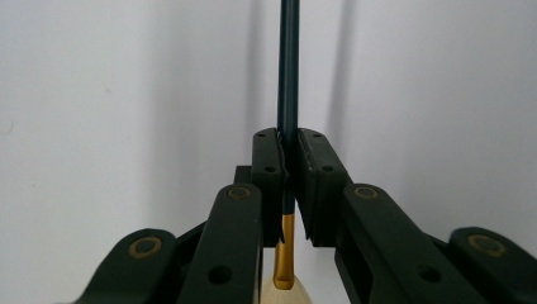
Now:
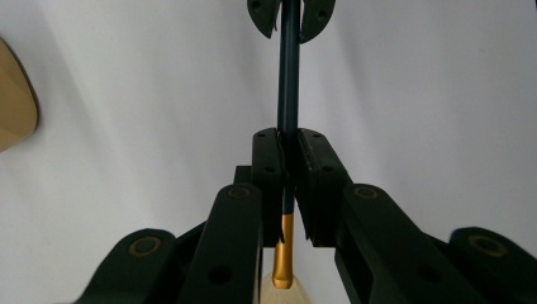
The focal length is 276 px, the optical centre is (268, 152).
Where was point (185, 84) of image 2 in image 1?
out of view
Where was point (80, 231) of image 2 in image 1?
out of view
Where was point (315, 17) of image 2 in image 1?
moved
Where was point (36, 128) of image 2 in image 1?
out of view
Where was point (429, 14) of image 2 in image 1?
out of view
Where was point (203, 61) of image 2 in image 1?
out of view
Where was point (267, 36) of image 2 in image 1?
moved
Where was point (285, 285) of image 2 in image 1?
moved
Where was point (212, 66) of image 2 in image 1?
out of view
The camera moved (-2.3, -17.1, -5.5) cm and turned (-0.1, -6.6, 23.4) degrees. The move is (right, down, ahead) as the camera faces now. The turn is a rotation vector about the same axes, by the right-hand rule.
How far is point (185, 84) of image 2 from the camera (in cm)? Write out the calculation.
In image 1: out of view, so can't triangulate
Depth by eye ≈ 17.4 cm
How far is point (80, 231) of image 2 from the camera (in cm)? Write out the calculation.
In image 1: out of view, so can't triangulate
Depth by eye ≈ 21.5 cm
